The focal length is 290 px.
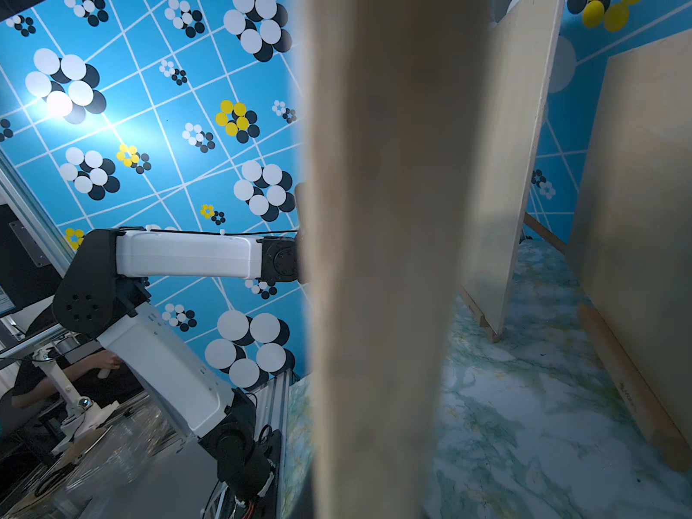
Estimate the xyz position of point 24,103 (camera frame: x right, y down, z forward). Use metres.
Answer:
(-0.706, -0.318, 0.625)

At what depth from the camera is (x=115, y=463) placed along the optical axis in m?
0.669

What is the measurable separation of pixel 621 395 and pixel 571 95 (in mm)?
466

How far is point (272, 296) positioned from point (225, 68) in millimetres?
500

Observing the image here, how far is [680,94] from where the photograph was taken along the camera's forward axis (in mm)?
265

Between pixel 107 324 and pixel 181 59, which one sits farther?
pixel 181 59

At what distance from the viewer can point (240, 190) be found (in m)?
0.702

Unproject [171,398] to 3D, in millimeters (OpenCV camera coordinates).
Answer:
(-242, 180, 404)

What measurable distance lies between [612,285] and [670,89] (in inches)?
8.05

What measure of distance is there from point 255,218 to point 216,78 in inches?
11.81

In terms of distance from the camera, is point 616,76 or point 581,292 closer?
point 616,76

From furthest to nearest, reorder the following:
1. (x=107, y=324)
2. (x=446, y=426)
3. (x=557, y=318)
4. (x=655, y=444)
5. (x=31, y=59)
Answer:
(x=31, y=59), (x=557, y=318), (x=446, y=426), (x=107, y=324), (x=655, y=444)

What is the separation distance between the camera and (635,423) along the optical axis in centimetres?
31.2

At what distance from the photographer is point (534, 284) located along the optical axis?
0.583 metres

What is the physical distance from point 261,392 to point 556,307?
0.657m

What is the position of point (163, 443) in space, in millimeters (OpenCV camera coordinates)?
(-455, 428, 728)

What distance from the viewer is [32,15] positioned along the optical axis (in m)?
0.589

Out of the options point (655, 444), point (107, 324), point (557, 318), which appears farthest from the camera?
point (557, 318)

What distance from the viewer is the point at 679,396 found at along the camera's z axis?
25.3cm

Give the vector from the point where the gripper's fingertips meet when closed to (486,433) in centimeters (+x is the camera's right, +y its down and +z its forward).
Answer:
(18.1, 16.0, 28.3)

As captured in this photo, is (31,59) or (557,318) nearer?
(557,318)

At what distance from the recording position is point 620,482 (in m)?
0.278

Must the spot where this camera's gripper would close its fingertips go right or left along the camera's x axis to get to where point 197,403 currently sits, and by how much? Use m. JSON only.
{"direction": "left", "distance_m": 0.211}

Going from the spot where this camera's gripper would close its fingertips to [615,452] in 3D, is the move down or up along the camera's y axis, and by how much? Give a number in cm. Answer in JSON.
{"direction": "down", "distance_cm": 13.4}

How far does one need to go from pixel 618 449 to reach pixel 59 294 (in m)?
0.642

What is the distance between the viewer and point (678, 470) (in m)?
0.266

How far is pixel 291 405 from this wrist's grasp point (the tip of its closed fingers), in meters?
0.594
